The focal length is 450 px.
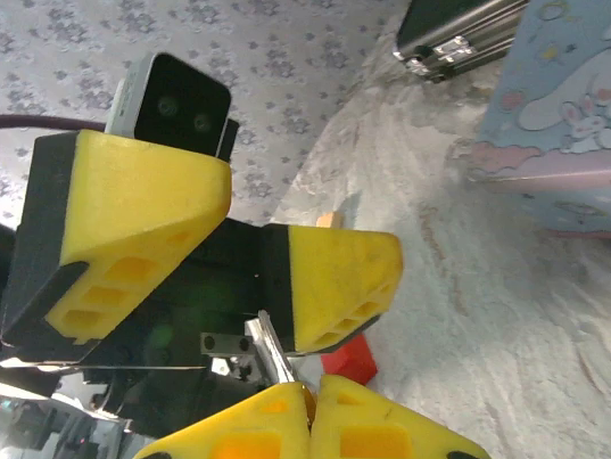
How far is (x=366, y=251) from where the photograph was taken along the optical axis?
0.177m

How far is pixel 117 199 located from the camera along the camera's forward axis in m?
0.100

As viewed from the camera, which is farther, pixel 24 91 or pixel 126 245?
pixel 24 91

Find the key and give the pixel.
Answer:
(271, 352)

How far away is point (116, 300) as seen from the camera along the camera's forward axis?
0.116m

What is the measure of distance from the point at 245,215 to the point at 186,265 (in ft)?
1.734

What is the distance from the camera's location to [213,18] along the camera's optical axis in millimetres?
615

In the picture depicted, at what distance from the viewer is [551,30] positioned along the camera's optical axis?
0.237m

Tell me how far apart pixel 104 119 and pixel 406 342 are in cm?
50.8

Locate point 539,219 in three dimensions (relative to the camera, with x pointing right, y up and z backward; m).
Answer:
(0.133, 0.006, -0.252)

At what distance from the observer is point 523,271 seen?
0.899 feet

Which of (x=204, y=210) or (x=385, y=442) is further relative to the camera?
(x=204, y=210)

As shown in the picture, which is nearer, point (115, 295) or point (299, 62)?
point (115, 295)

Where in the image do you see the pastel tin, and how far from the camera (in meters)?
(576, 98), 0.204 meters

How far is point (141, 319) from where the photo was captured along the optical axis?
0.532 ft

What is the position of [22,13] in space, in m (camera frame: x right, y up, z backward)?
(-0.352, 0.269, -0.549)

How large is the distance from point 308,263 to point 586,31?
6.95 inches

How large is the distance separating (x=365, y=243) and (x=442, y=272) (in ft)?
0.573

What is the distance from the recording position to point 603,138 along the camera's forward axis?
18.3 centimetres
